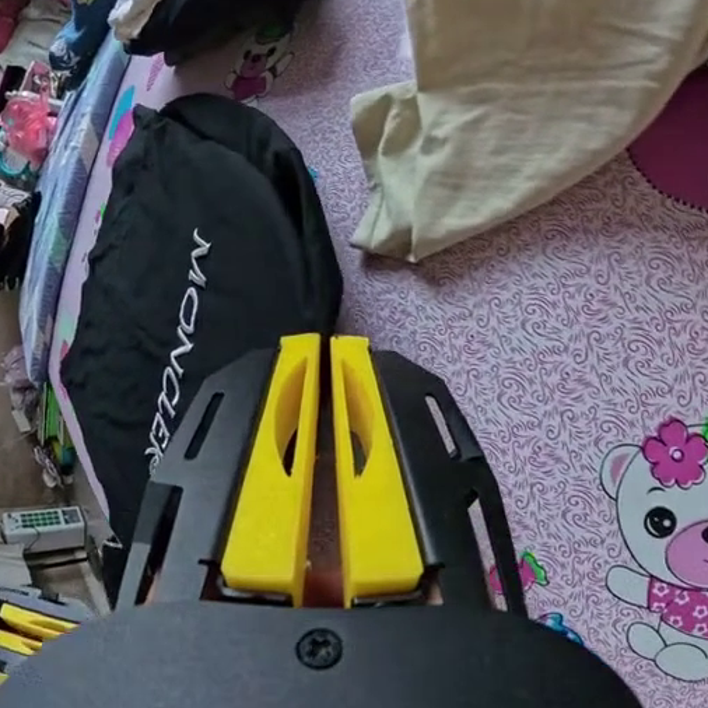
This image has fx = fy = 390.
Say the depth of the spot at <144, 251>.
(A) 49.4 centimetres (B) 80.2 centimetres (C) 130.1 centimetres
(A)
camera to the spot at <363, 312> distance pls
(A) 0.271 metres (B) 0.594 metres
(A)
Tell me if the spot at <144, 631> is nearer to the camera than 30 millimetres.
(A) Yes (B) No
(B)
